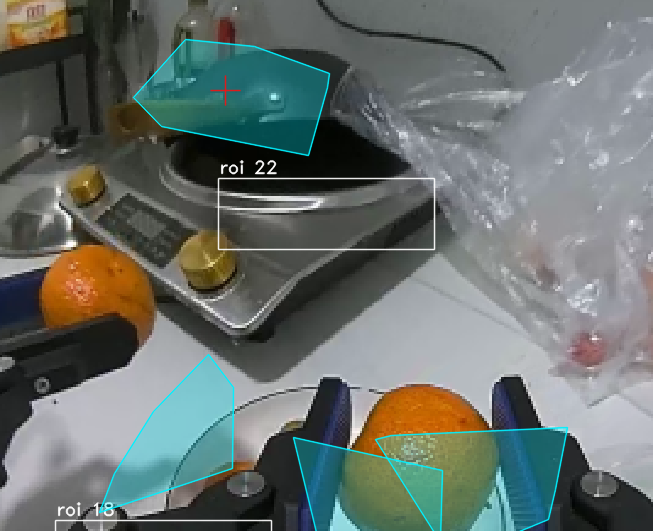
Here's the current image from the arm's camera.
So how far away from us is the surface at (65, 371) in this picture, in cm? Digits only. 13.5
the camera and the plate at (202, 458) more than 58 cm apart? nope
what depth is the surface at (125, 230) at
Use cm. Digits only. 41.1
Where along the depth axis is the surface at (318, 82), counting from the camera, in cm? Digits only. 51.7
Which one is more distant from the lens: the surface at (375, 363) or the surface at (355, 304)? surface at (355, 304)
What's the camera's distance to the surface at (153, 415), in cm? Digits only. 32.3
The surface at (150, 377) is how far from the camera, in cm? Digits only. 35.5
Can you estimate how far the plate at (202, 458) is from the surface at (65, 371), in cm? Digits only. 15.0
